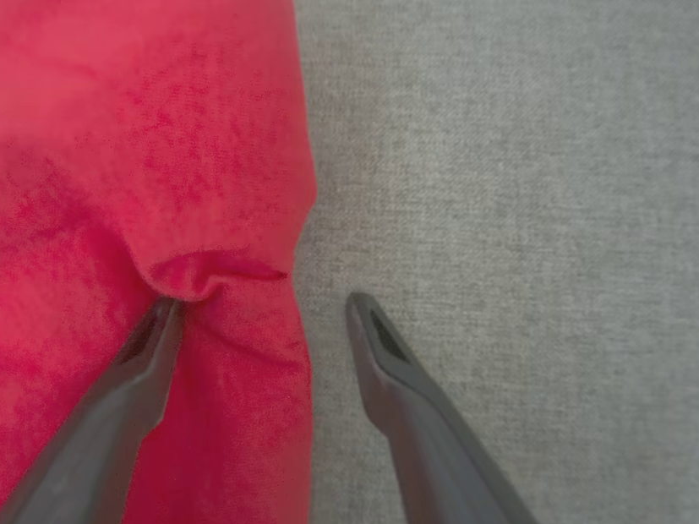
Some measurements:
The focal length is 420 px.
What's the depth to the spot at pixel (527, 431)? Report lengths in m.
0.097 meters
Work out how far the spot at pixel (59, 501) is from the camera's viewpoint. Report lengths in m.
0.051 meters
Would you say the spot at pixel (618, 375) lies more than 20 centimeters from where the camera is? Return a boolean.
false
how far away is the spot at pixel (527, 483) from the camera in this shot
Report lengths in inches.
3.8 inches
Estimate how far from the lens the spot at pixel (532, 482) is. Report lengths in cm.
9.6 centimeters
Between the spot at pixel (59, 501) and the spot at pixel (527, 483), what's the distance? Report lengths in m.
0.095 meters
